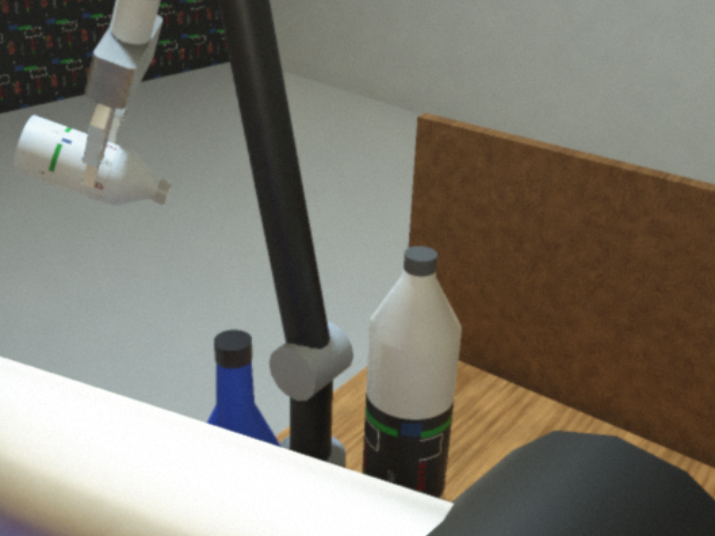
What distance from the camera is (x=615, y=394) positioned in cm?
108.2

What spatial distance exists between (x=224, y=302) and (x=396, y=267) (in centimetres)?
58.4

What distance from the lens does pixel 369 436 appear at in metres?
0.87

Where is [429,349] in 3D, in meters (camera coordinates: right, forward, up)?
(0.066, 0.797, -0.075)

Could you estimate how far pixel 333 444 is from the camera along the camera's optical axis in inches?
38.50

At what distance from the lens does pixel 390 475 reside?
2.857 feet

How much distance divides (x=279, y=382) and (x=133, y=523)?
0.61 m

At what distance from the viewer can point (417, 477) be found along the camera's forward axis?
2.849ft

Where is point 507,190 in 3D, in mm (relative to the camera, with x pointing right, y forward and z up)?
(182, 1063, 95)

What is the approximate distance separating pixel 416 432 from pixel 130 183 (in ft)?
1.42

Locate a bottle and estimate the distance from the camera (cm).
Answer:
(412, 381), 81.1 cm

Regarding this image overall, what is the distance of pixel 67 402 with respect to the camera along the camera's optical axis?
34.1 cm

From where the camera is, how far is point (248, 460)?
0.979 feet

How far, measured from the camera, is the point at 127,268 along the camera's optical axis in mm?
2744

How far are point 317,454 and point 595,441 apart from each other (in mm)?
688
